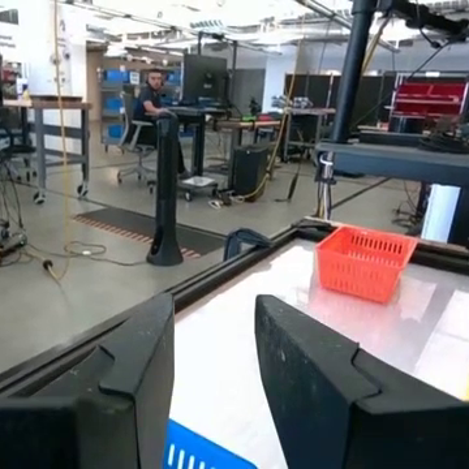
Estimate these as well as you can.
> Which ways, and how much each, should the gripper shift so its fingertips land on the blue basket @ 188,443?
a: 5 mm left, 138 mm up, 91 mm forward
b: 5 mm left, 138 mm down, 91 mm forward
b
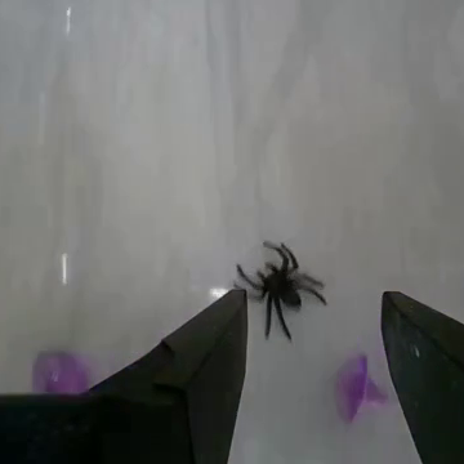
> Which ways, and how much each, should the gripper shift so its fingertips land on the small purple trinket @ 61,373?
a: 78 mm left, 30 mm up, 11 mm forward
b: 78 mm right, 30 mm down, 11 mm forward
c: 78 mm right, 30 mm up, 11 mm forward
d: 78 mm left, 30 mm down, 11 mm forward
d
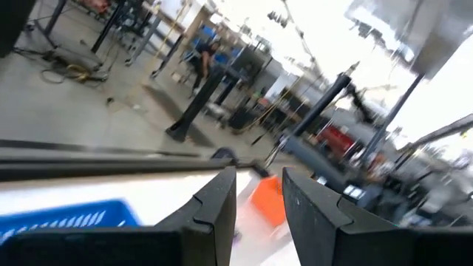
> Which ways, and how much each, should the gripper shift so its fingertips land on the blue basket @ 107,213?
a: 141 mm left, 98 mm down, 98 mm forward
b: 141 mm right, 98 mm down, 98 mm forward
c: 141 mm right, 98 mm up, 98 mm forward
d: 141 mm left, 98 mm up, 98 mm forward
a
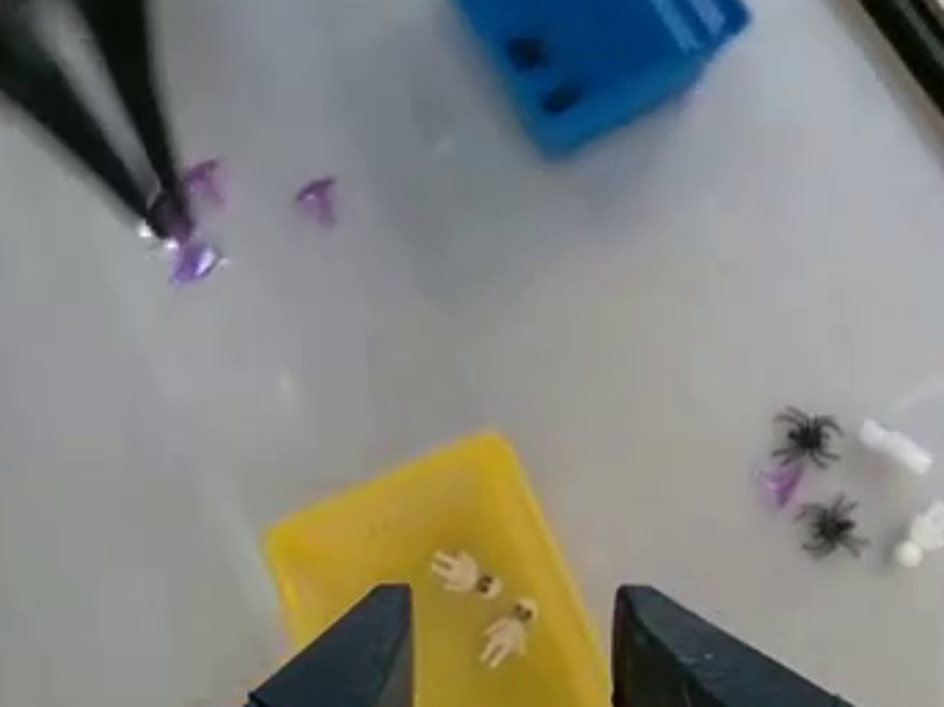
> Which ways, and how much each, should the gripper shift so its fingertips land on the blue basket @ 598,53?
a: 68 mm left, 104 mm down, 428 mm forward
b: 68 mm right, 104 mm up, 428 mm forward
c: 68 mm right, 104 mm down, 428 mm forward
d: 68 mm left, 104 mm up, 428 mm forward
b
